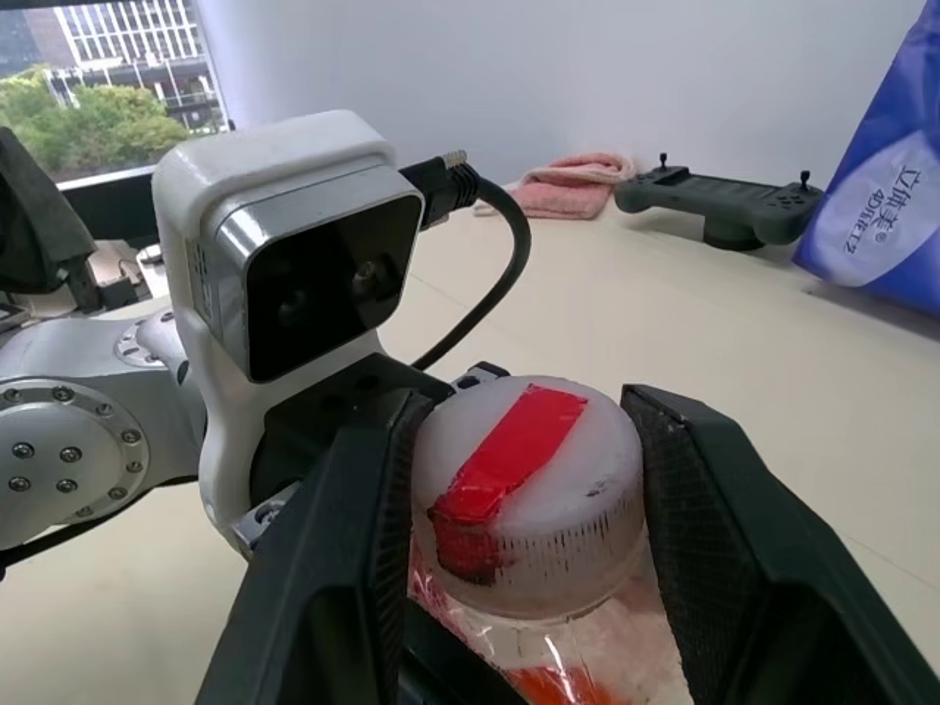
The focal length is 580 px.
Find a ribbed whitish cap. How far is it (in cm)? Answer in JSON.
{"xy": [526, 476], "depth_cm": 8.4}
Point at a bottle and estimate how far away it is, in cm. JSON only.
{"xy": [533, 564], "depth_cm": 8.0}
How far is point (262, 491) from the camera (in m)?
0.141
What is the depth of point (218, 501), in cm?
14.3
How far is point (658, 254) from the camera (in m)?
0.611
